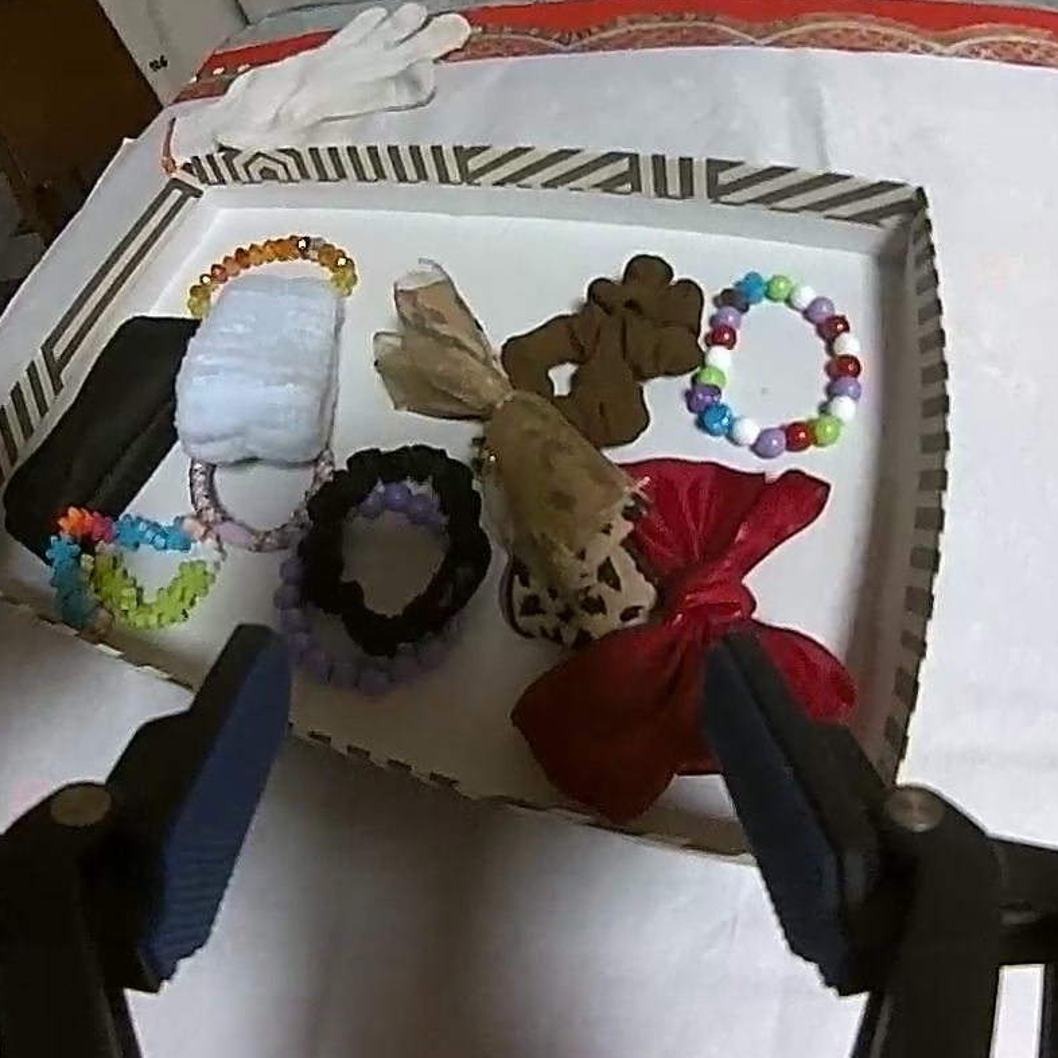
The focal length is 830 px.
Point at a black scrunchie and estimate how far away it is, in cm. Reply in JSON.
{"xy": [364, 473], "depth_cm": 26.0}
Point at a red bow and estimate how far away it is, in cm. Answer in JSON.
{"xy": [610, 728], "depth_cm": 19.5}
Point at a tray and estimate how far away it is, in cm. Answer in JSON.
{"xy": [521, 224], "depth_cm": 33.5}
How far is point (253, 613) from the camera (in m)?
0.25
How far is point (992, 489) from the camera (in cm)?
22.6
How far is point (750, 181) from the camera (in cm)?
28.2
